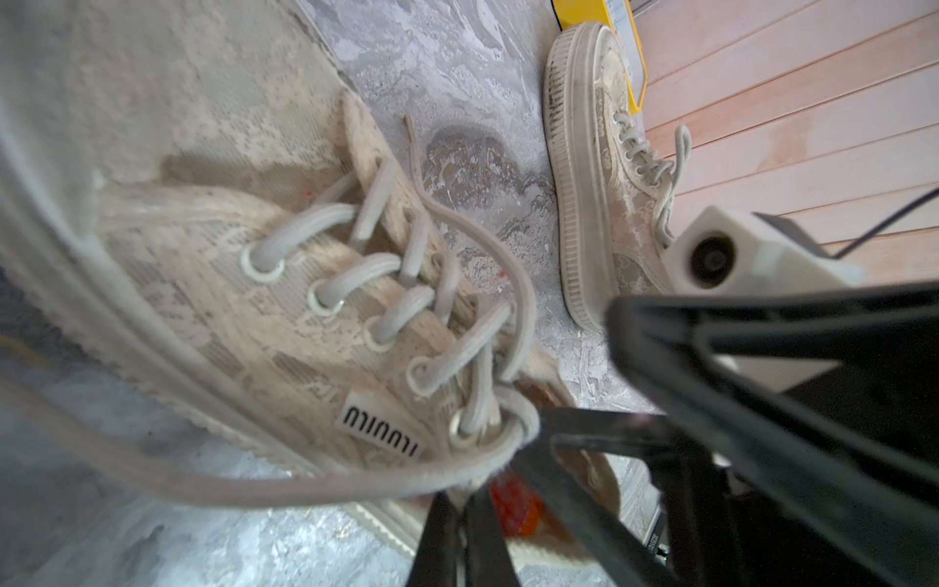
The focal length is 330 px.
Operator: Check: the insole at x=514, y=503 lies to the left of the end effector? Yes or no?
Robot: No
